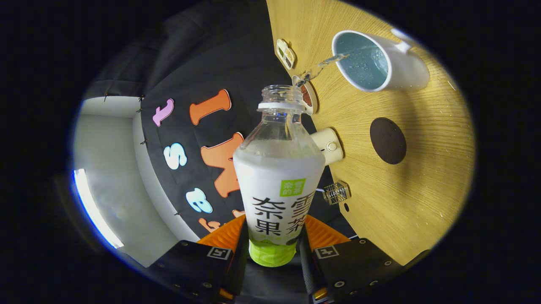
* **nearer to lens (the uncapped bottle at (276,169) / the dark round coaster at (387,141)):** the uncapped bottle
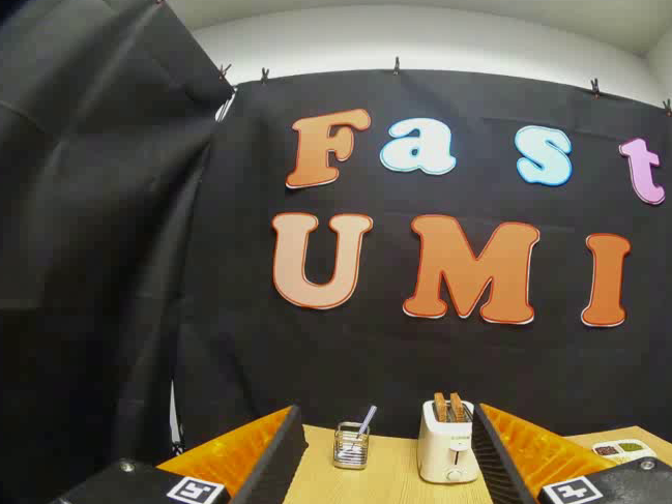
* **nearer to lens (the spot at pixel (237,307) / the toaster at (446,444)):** the toaster at (446,444)
